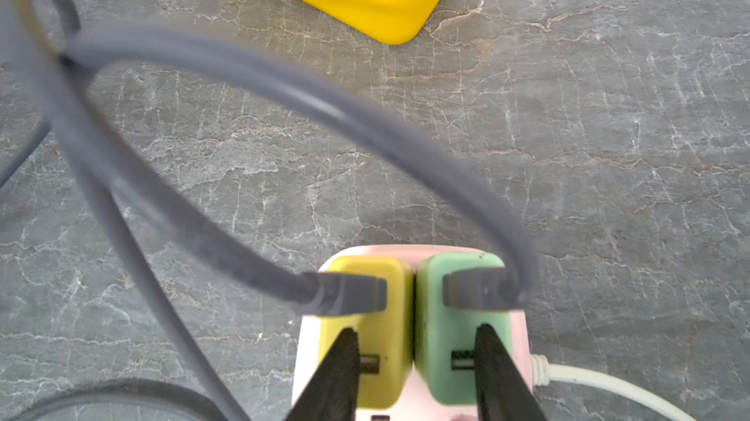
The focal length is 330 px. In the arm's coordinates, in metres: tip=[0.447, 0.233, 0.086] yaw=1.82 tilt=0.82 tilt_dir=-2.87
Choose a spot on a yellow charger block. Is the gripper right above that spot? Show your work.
Yellow charger block: pixel (386, 328)
Spot straight below the gripper: (413, 348)
Offset right in the image ≈ -0.008 m
Offset up in the image ≈ 0.005 m
Image right, in the arm's axes = (cos(yaw), sin(yaw)) = (cos(1.82), sin(1.82)) = (-0.247, 0.969)
Image up, in the arm's axes = (-sin(yaw), cos(yaw)) = (-0.969, -0.247)
Move = offset right × image right + offset up × image up = -0.008 × (-0.247, 0.969) + 0.005 × (-0.969, -0.247) = (-0.003, -0.009) m
Goal = tip + move = (0.447, 0.233) + (-0.003, -0.009) = (0.444, 0.224) m
Distance to move = √((-0.003)² + (-0.009)²) = 0.009 m
Lined up (within 0.02 m)? 0.009 < 0.02, so yes
